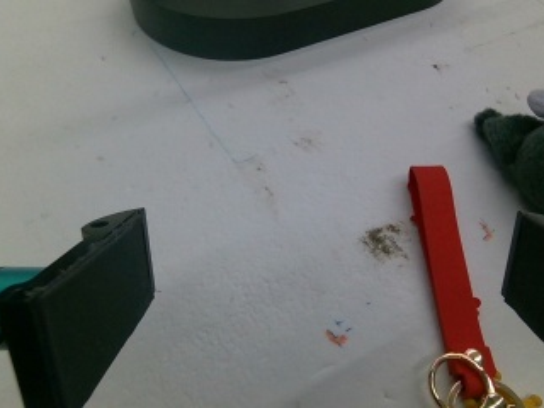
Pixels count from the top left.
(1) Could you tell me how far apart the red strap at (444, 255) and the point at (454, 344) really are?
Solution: 3.9 cm
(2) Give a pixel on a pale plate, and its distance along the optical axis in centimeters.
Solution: I'd need a view that shows the pale plate, and this one doesn't.
